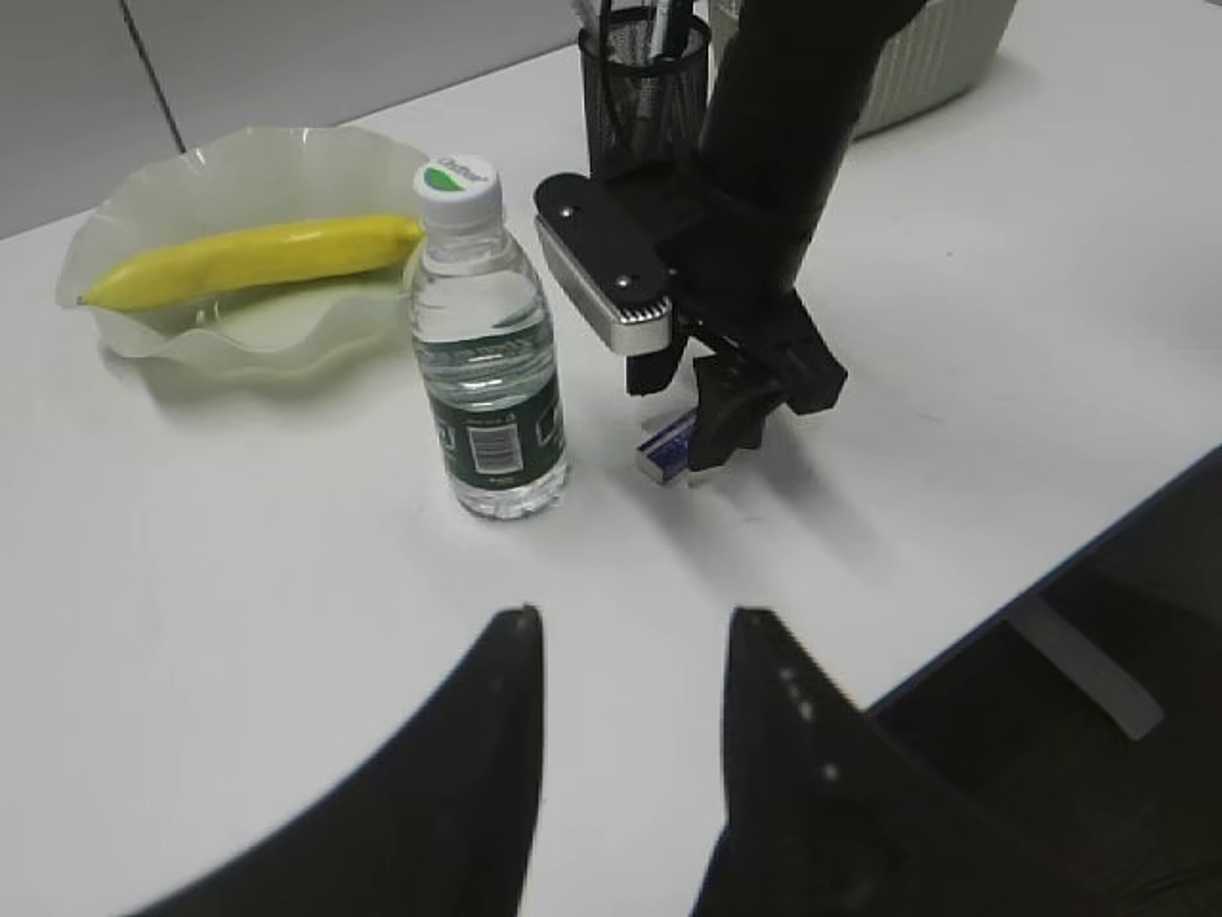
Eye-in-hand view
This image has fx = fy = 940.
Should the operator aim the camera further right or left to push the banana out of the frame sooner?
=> Right.
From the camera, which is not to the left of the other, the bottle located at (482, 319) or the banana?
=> The bottle.
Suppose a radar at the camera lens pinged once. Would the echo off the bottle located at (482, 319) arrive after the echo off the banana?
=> No.
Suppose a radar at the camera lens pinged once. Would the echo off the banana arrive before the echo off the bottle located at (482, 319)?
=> No.
